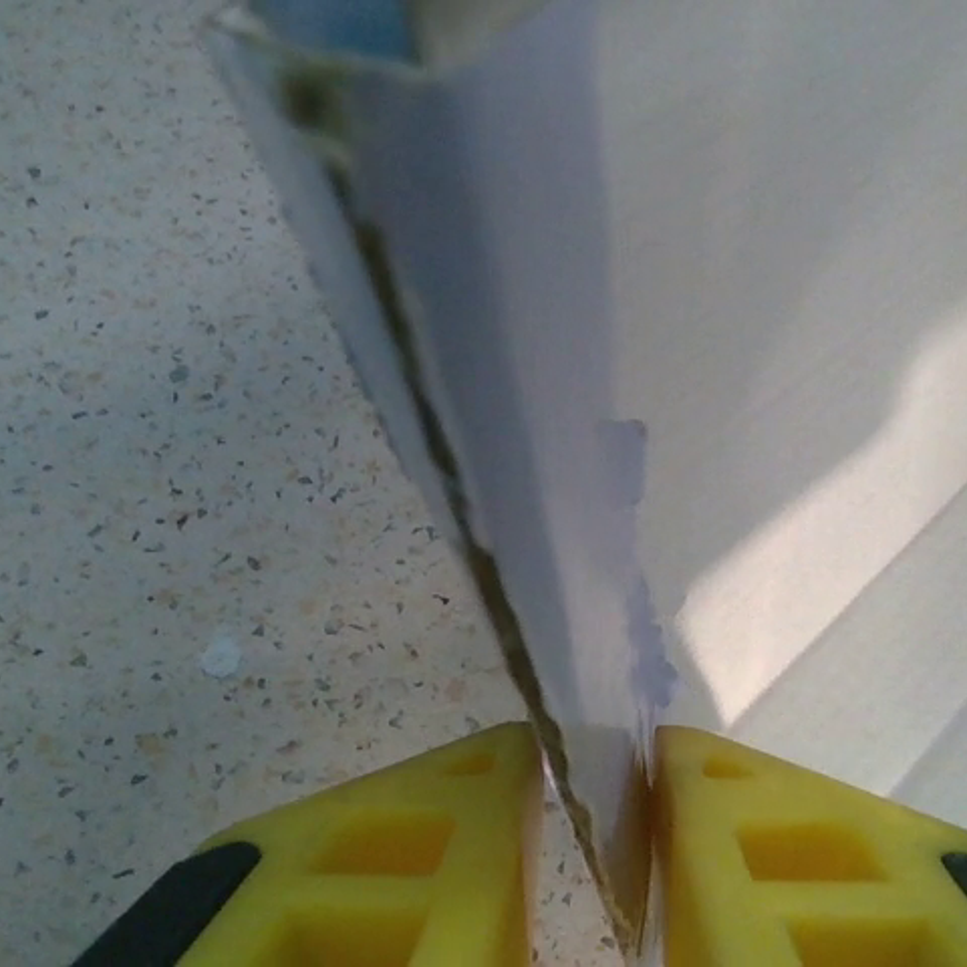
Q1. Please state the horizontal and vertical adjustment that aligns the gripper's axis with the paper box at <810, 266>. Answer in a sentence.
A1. Shift it 2.9 centimeters to the right and 5.0 centimeters up.

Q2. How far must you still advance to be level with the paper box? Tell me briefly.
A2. 4.3 centimeters.

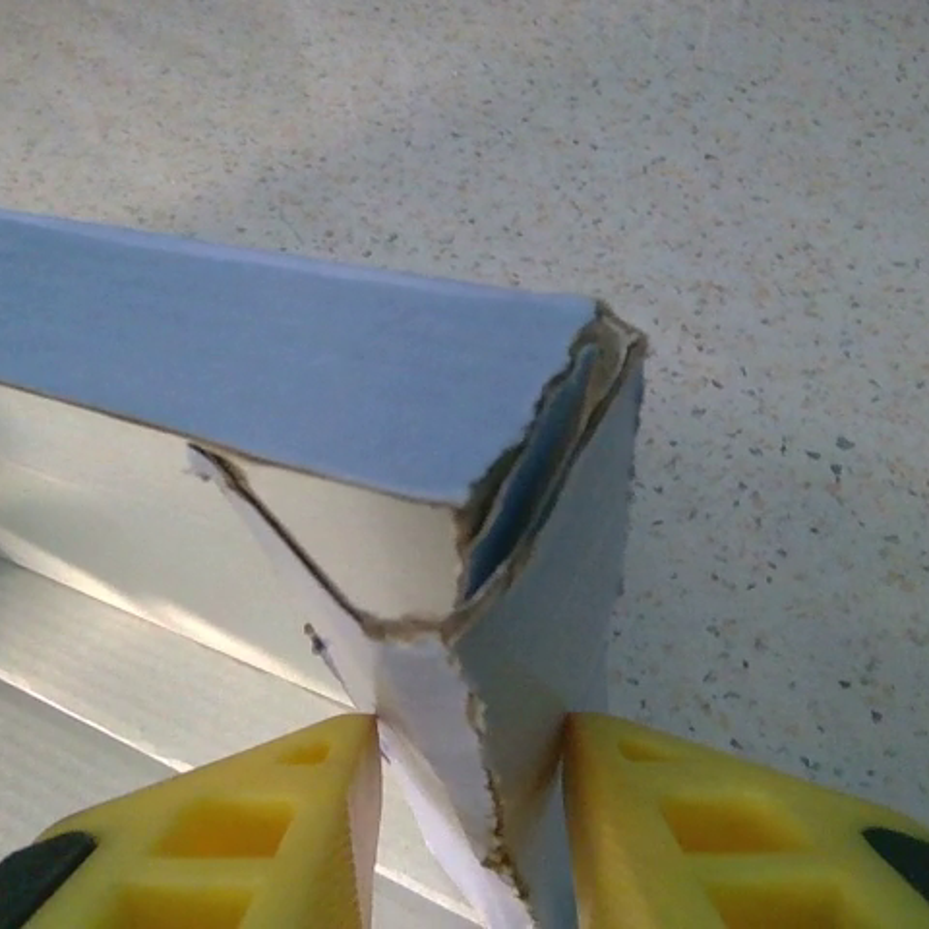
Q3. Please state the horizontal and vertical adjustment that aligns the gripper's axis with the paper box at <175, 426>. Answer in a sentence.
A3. Shift it 2.7 centimeters to the left and 4.5 centimeters up.

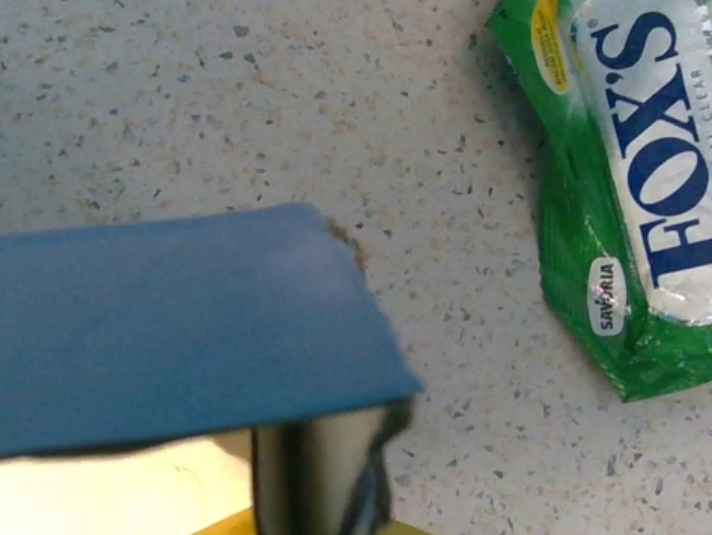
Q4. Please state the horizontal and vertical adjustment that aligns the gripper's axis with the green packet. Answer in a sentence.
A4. Shift it 9.3 centimeters to the right and 6.4 centimeters up.

